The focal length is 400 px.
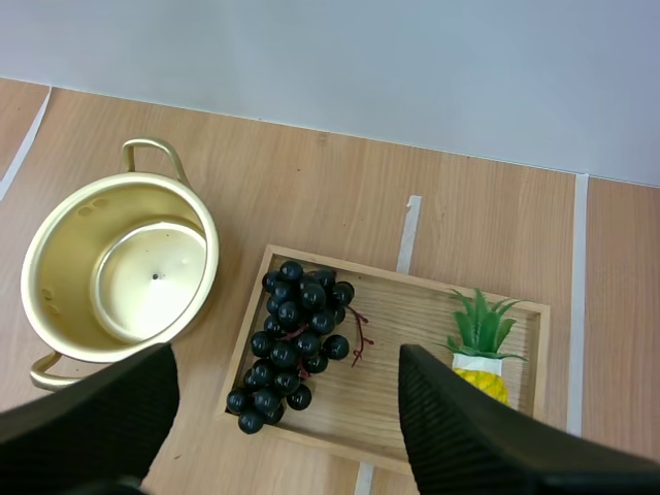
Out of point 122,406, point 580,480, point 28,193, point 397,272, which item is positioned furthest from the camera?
point 28,193

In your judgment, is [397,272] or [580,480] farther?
[397,272]

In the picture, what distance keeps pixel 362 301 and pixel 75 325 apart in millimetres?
255

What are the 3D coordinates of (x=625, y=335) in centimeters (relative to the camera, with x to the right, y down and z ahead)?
(26.5, 7.6, 35.8)

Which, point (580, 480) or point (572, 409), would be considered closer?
point (580, 480)

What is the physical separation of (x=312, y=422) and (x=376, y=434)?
0.06 metres

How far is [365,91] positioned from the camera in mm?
371

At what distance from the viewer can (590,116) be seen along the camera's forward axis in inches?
13.21

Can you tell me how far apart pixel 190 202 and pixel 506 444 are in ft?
1.08

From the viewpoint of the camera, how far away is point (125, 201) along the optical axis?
0.38 metres

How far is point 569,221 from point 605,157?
68mm

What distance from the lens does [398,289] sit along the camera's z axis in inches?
14.75

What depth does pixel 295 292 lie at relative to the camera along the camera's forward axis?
0.34 metres

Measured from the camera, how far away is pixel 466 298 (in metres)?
0.36

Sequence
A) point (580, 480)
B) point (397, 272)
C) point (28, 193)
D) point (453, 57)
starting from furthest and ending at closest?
point (28, 193) → point (397, 272) → point (453, 57) → point (580, 480)

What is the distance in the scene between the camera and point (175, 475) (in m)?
0.34

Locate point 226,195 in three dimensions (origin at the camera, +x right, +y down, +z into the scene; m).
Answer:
(-0.114, -0.060, 0.428)

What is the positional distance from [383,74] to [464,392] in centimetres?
32.2

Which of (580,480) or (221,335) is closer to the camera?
(580,480)

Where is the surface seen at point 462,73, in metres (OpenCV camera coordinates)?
(0.106, -0.145, 0.324)

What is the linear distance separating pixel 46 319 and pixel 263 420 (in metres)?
0.19

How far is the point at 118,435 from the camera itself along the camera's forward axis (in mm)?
86

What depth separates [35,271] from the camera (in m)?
0.33
